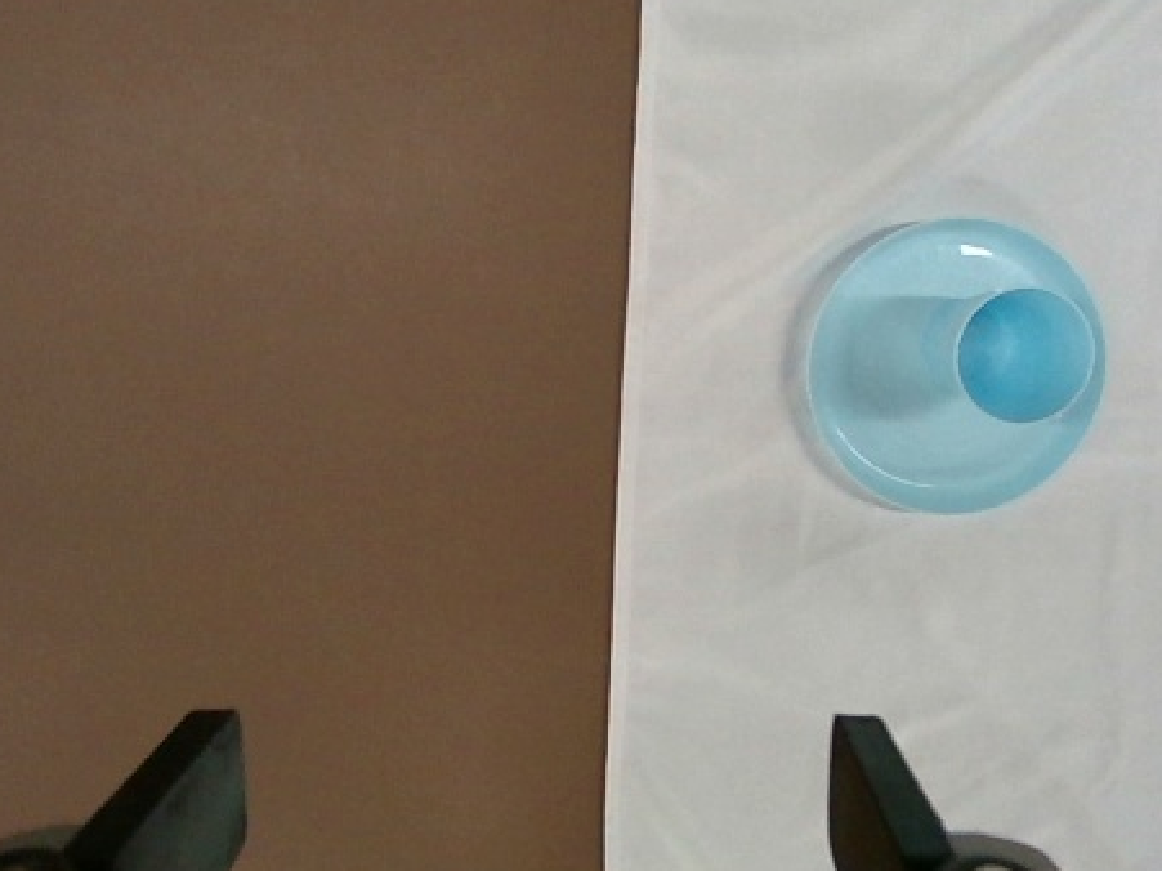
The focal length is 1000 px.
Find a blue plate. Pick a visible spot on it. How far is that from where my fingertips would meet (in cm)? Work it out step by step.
Where the fingertips would meet: at (535, 772), depth ≈ 16.4 cm
Blue plate: at (941, 459), depth ≈ 63.1 cm
Ahead = object depth − fingertip depth = 63.1 − 16.4 = 46.7 cm
Right of the fingertips ≈ 22.8 cm
Down from the fingertips ≈ -2.1 cm
Total distance = √(ahead² + right² + down²) = √(46.7² + 22.8² + (-2.1)²) = 52.0 cm
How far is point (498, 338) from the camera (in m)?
0.629
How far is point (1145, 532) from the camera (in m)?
0.641
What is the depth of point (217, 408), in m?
0.637
